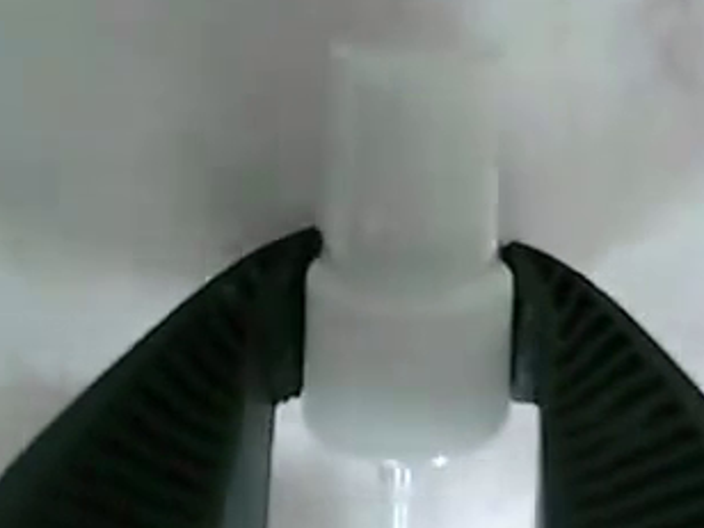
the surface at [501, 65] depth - 124 mm
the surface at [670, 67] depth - 124 mm
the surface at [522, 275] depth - 122 mm
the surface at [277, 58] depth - 124 mm
